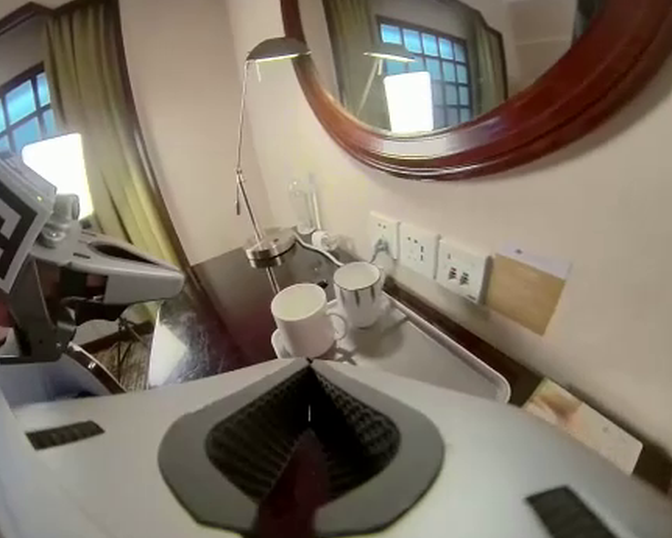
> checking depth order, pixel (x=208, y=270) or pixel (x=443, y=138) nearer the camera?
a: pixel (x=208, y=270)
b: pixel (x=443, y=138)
b: pixel (x=443, y=138)
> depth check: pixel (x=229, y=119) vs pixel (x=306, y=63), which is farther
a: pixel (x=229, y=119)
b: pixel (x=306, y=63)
a: pixel (x=229, y=119)
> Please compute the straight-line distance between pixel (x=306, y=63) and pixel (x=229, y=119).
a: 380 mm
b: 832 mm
b: 832 mm
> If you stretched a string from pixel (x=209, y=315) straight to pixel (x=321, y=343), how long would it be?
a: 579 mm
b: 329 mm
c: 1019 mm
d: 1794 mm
b: 329 mm
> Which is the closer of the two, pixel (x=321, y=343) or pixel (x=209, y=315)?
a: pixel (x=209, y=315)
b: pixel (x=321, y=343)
b: pixel (x=321, y=343)
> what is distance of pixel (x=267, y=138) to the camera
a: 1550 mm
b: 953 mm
b: 953 mm
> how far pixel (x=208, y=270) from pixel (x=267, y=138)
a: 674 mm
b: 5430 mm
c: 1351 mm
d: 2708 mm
a: 674 mm
